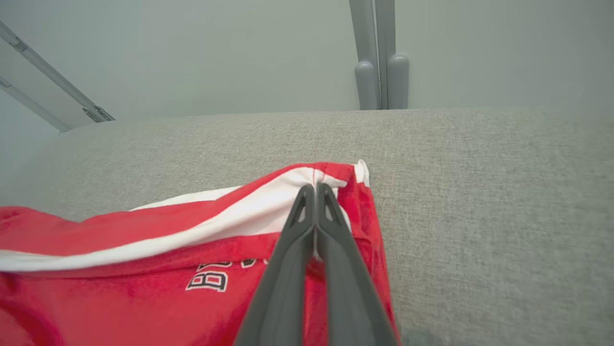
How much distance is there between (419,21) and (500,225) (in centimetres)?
40.0

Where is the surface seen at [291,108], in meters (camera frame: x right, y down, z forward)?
(-0.039, -0.169, 0.613)

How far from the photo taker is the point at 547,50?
1.200 feet

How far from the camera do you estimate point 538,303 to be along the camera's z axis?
0.327ft

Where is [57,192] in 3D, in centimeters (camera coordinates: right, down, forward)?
(-29.8, 2.2, 27.0)

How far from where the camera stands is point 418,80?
0.479m

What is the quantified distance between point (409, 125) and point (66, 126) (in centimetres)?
112.6

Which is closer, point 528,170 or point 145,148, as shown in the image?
point 528,170

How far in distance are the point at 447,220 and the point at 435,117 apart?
0.101 metres

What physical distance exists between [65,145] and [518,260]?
561 millimetres

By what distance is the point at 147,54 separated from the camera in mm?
604

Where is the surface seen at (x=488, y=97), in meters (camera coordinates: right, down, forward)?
(0.362, -0.152, 0.462)

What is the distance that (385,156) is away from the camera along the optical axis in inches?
7.07

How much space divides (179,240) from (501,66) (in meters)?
0.551

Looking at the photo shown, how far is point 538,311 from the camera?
0.098 m

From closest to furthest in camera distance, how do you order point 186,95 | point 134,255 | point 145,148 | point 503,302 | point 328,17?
point 503,302 → point 134,255 → point 145,148 → point 328,17 → point 186,95

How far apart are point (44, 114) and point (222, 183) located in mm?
991

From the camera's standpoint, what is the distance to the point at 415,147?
0.179m

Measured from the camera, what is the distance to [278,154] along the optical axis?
21.0cm

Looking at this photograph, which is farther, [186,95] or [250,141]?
[186,95]

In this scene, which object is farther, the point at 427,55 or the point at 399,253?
the point at 427,55

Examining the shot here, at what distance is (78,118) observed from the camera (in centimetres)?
85.1

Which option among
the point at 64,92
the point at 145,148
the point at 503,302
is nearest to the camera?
the point at 503,302
